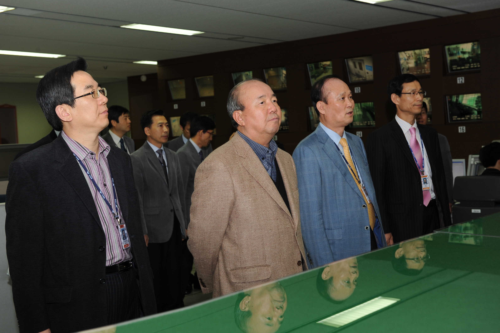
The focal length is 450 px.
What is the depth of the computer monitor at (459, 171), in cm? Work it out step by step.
Edges: (453, 159), (454, 182)
Physical size ≈ 33.5 cm
Apparent size = √((454 − 453)² + (182 − 159)²) = 23 px
Distance from the camera = focal length × physical size ÷ apparent size = 450 × 33.5 ÷ 23 = 655.4 cm
